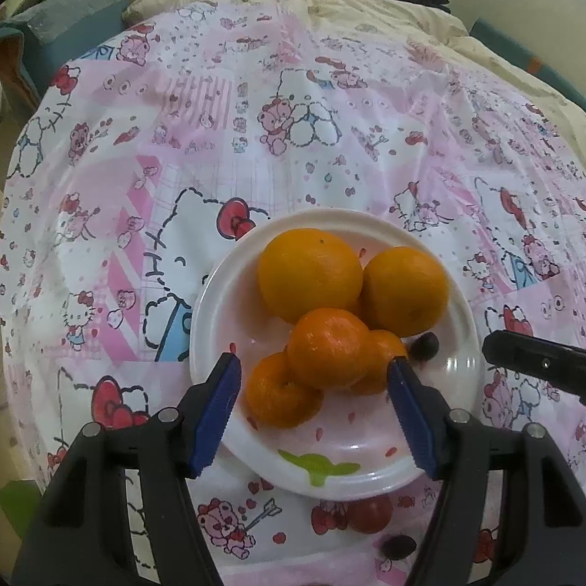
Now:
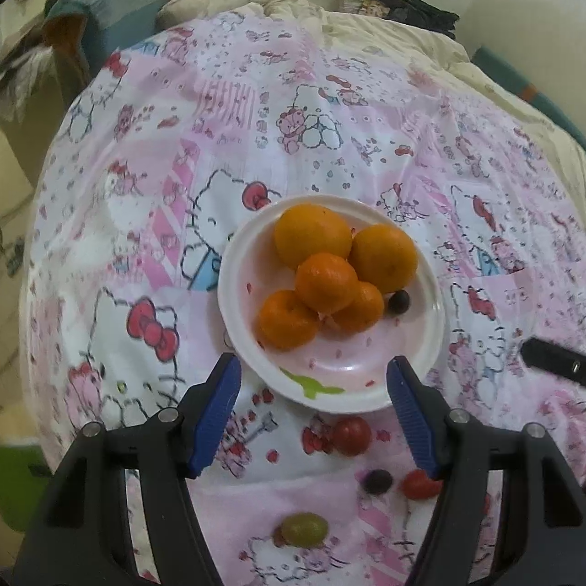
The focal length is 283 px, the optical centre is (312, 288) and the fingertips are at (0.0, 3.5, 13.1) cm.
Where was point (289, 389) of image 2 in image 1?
[292, 480]
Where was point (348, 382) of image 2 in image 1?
[364, 455]
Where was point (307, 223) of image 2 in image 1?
[299, 260]
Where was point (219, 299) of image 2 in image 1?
[192, 376]
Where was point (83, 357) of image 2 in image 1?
[57, 442]
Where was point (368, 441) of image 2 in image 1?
[390, 515]
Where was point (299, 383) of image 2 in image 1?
[304, 467]
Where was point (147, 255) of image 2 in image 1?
[103, 322]
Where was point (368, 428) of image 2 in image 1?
[388, 502]
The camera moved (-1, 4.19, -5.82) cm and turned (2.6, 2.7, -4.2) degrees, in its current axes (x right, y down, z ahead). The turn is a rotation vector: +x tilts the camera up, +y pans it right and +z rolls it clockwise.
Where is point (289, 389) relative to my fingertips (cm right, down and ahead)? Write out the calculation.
In image 1: (292, 480)
Lens distortion: too large to triangulate
Estimated depth ≈ 18.3 cm
Right of the camera ≈ -1.6 cm
Down from the camera ≈ 6.9 cm
From the fingertips = (right, down, depth) - fingertips = (-1.6, 6.9, 18.3) - (0.0, 3.5, 13.1) = (-1.6, 3.4, 5.2) cm
Between the fingers? no
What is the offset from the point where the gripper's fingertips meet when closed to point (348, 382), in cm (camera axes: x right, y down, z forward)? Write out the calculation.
In image 1: (364, 455)
Lens distortion: too large to triangulate
Estimated depth ≈ 21.4 cm
Right of the camera ≈ 2.8 cm
Down from the camera ≈ 7.5 cm
From the fingertips = (right, down, depth) - fingertips = (2.8, 7.5, 21.4) - (0.0, 3.5, 13.1) = (2.8, 4.0, 8.3) cm
Between the fingers? no
